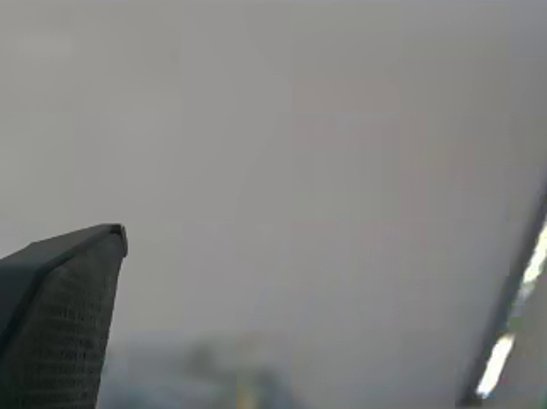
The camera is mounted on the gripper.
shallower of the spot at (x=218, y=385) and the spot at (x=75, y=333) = the spot at (x=75, y=333)
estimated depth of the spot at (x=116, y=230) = 0.104 m
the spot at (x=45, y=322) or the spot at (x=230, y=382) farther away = the spot at (x=230, y=382)
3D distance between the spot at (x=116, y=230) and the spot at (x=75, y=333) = 0.022 m
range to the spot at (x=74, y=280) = 0.086 m
